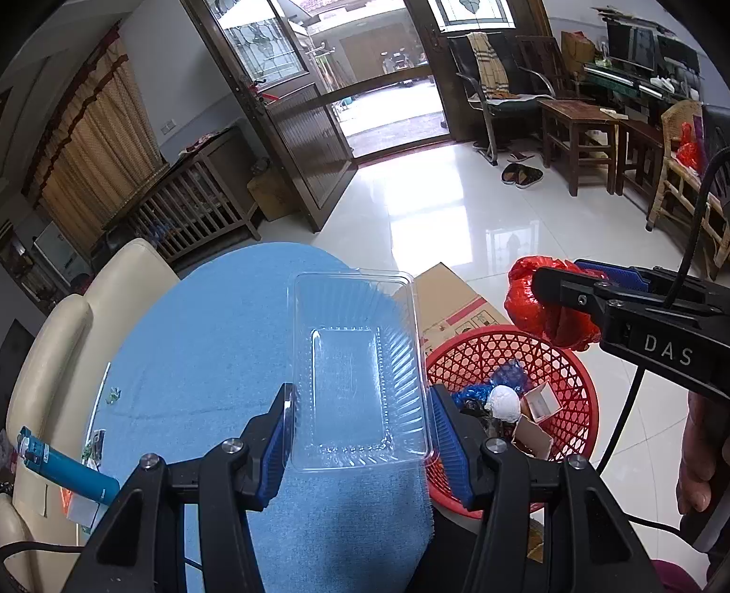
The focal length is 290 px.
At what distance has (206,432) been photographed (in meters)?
0.333

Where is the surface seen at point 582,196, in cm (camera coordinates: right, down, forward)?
(123.0, -58.9, 123.3)

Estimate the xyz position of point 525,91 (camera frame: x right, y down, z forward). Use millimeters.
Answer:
(1208, -1571, 1533)

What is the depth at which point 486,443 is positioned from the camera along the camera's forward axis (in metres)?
0.072

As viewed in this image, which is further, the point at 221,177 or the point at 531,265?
the point at 221,177

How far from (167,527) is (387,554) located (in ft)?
0.775

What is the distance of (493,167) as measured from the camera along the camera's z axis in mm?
1709

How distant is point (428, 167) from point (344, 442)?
218.7 centimetres

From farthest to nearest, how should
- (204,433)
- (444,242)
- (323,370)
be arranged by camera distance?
(444,242), (204,433), (323,370)

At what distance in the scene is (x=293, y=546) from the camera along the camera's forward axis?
201mm

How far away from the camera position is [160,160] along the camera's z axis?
6.945 feet

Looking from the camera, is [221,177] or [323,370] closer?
[323,370]

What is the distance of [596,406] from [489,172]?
5.961 feet

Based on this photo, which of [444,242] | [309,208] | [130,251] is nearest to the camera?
[130,251]

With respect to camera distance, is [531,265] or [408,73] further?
[408,73]

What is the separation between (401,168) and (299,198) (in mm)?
900

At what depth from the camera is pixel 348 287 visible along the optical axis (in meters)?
0.165

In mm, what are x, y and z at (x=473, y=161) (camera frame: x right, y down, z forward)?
(783, -988, 1849)

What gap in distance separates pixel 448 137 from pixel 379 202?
1.120 m

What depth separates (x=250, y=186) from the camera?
2001mm

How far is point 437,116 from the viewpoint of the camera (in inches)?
95.19

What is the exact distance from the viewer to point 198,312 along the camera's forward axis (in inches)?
21.70

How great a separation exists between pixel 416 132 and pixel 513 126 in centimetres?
95.7
